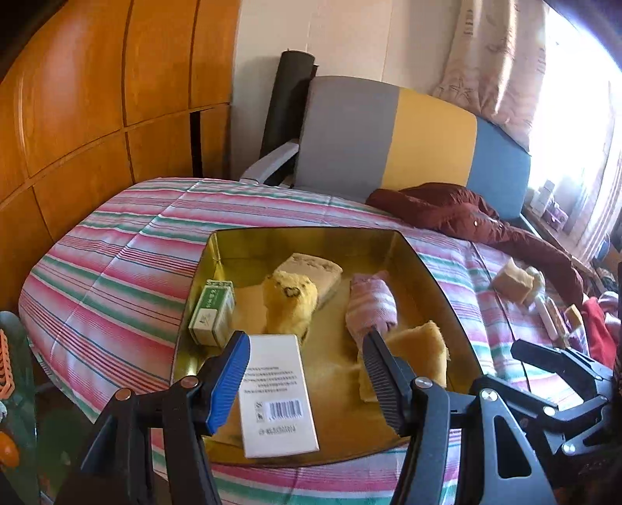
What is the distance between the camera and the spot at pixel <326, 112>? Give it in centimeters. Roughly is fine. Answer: approximately 84 centimeters
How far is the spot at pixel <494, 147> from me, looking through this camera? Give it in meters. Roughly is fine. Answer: approximately 0.71 meters
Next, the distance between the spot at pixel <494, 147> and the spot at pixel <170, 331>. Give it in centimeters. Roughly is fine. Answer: approximately 127 centimeters
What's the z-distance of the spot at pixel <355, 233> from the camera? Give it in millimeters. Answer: approximately 338 millimeters
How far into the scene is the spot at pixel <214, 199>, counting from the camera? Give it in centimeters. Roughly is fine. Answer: approximately 47 centimeters
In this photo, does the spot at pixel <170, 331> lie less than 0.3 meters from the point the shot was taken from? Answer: yes
